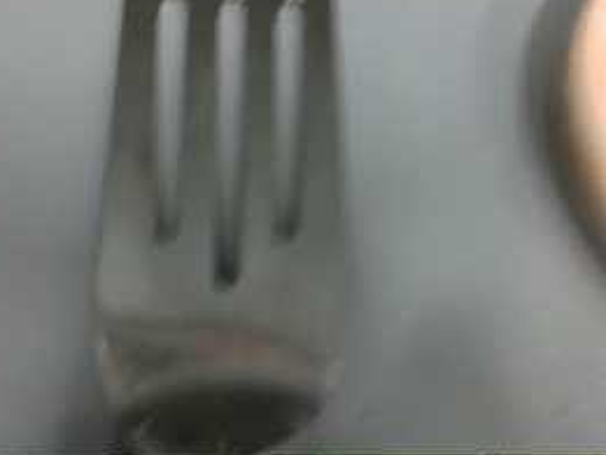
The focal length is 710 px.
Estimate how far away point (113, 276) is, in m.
0.117
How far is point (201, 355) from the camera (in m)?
0.116
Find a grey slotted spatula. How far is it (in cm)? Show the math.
Pixel: (227, 264)
Endpoints: (106, 200), (341, 200)
Size in the image = 341 - 106 = 235 px
True size ≈ 4.2 cm
Distance from the camera = focal length · true size / size in the image = 710 · 4.2 / 235 = 12.7 cm
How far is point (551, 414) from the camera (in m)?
0.127
